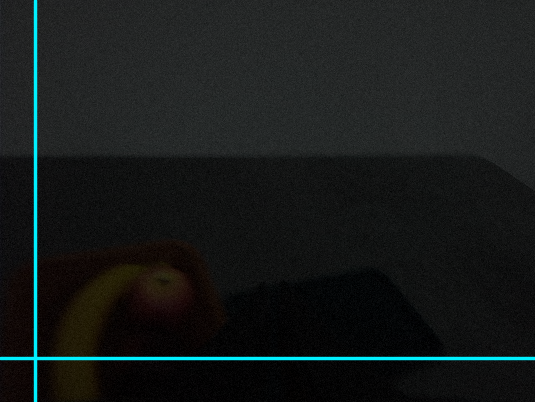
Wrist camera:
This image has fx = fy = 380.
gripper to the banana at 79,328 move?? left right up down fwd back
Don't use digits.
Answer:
Left nineteen centimetres, down seventeen centimetres, forward twenty centimetres
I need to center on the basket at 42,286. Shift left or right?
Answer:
Left
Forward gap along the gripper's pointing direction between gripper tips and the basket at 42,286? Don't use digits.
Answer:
Twenty-four centimetres
